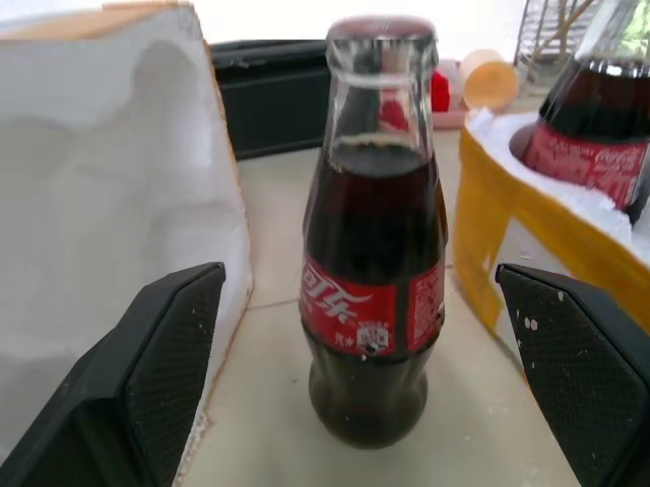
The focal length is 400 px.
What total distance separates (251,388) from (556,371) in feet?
0.586

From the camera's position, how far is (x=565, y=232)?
6.30 inches

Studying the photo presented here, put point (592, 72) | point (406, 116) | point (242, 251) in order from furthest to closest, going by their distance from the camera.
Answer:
1. point (242, 251)
2. point (592, 72)
3. point (406, 116)

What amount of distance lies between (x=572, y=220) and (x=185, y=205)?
0.176 m

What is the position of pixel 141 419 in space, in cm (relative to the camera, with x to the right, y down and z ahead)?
(-2.8, 2.7, 6.0)

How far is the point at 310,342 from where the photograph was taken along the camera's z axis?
172 mm

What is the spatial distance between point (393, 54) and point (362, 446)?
177 millimetres

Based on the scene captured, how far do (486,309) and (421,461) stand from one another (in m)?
0.093

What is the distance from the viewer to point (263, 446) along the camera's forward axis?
0.655 ft

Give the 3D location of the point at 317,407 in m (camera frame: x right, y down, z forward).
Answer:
(-0.004, 0.084, 0.207)

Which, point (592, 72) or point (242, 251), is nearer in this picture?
point (592, 72)

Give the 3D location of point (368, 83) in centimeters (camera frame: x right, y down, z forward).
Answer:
(1.1, -4.3, 10.7)

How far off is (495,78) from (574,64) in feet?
1.111

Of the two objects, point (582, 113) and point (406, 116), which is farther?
point (582, 113)

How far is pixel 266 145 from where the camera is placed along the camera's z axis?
0.425 metres

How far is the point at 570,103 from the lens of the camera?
6.97 inches

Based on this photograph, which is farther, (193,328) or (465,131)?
(465,131)

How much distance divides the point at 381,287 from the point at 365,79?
0.212ft

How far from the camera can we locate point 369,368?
15.6 centimetres

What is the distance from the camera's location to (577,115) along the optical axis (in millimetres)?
176

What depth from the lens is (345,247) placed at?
0.426 ft

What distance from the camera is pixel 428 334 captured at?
0.505ft

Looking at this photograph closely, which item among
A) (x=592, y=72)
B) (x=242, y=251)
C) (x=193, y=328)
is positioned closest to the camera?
(x=193, y=328)
